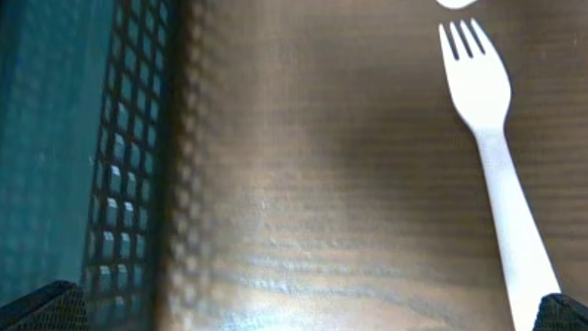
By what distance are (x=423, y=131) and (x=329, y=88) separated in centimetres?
4.9

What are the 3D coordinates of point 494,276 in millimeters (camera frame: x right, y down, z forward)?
(86, 47, 202)

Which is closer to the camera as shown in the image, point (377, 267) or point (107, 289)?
point (107, 289)

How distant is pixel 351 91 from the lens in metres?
0.23

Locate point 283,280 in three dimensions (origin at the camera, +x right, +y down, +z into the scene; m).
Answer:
(-0.004, 0.052, 0.216)

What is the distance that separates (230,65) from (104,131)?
0.301 ft

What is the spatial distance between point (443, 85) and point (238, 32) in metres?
0.10

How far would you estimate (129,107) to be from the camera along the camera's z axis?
0.624ft

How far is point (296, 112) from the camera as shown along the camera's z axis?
229mm

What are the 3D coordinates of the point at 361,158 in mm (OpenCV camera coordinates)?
(32, -3, 220)

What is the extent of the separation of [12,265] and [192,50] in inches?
5.43

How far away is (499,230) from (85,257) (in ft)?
0.53

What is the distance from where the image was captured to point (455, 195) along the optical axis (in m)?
0.21

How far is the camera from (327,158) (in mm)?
223

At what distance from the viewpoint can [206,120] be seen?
236mm

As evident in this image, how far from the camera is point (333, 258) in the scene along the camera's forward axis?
0.704ft

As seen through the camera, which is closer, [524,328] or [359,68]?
[524,328]

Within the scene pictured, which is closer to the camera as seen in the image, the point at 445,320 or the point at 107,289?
the point at 107,289

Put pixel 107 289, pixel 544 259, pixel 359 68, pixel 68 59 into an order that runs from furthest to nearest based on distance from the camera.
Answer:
1. pixel 68 59
2. pixel 359 68
3. pixel 544 259
4. pixel 107 289

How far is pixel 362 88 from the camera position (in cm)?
22.6

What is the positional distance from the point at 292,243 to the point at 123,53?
0.354ft

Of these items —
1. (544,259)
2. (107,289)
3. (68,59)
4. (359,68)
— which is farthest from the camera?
(68,59)

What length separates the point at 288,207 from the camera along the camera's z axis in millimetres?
222
